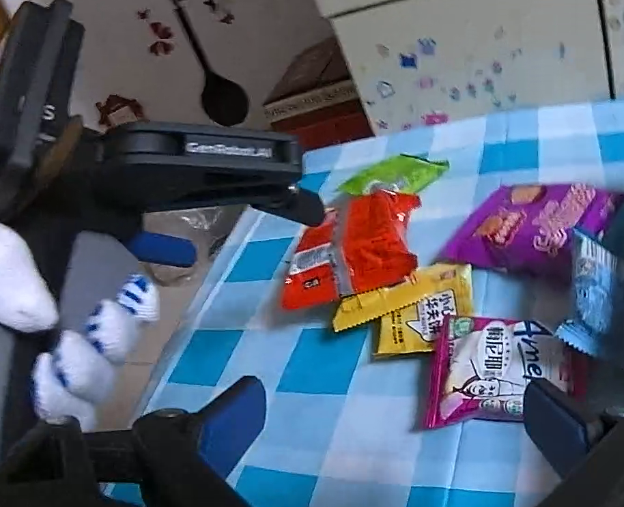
Query: Give me the depth of the surface at (242,235). (Unit: centimetres)
Result: 52.0 cm
Query: how far the surface at (297,63) from the surface at (580,495)
(Unit: centimetres)
Result: 90.8 cm
Query: The surface at (460,314) is it farther from camera than the surface at (580,495)?
Result: yes
Query: Relative to the surface at (100,342), how far back does the surface at (349,225) sit? (Unit: centimetres)
Result: 18.1 cm
Query: Say the depth of the surface at (297,63). (Unit: centimetres)
Result: 88.1 cm
Query: need distance the surface at (100,342) to the surface at (460,314)
(Unit: centimetres)
Result: 21.0 cm
Query: What's the depth of the surface at (509,252) in this frame? (Unit: centimetres)
Result: 30.7 cm
Query: What is the true 3D distance from the surface at (509,252) to the surface at (349,225)? (Unit: centimetres)
Result: 11.1 cm
